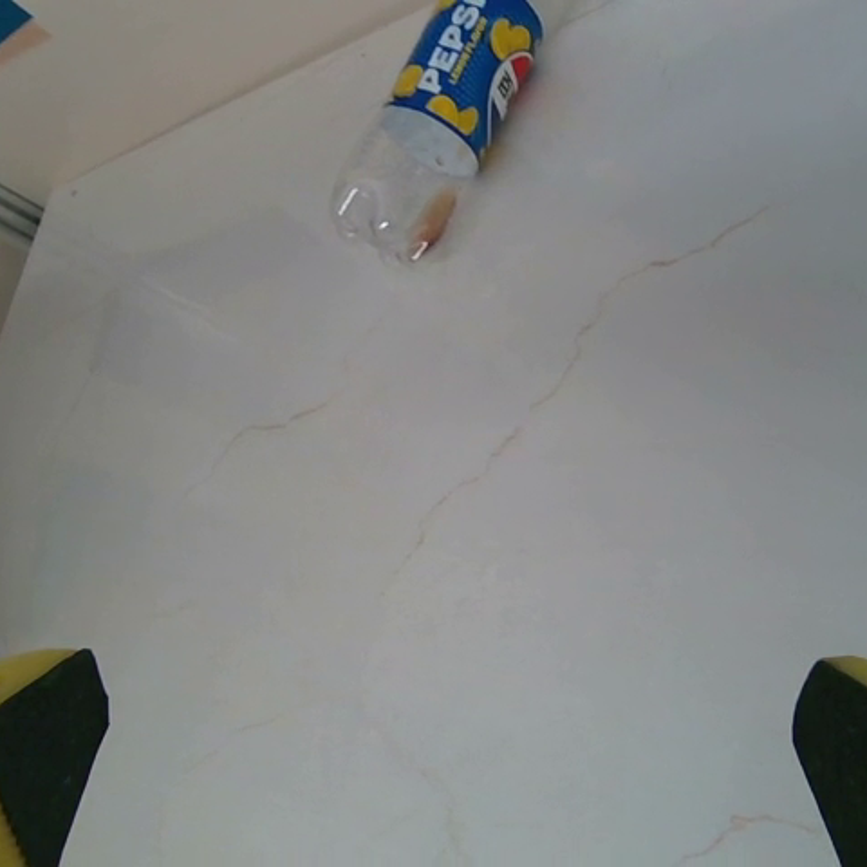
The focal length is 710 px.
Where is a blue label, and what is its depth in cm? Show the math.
Position in the image: (472, 58)
Opposite edges: (424, 37), (519, 89)
Span in pixels = √((519 − 424)² + (89 − 37)²) = 108 px
True span ≈ 5.3 cm
Depth = focal length × true span ÷ span in pixels = 710 × 5.3 ÷ 108 = 34.8 cm
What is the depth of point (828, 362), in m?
0.251
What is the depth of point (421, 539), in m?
0.327
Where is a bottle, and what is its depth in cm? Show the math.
Position in the image: (409, 172)
Opposite edges: (395, 83), (493, 138)
Span in pixels = √((493 − 395)² + (138 − 83)²) = 112 px
True span ≈ 5.5 cm
Depth = focal length × true span ÷ span in pixels = 710 × 5.5 ÷ 112 = 34.9 cm
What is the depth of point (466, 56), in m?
0.339
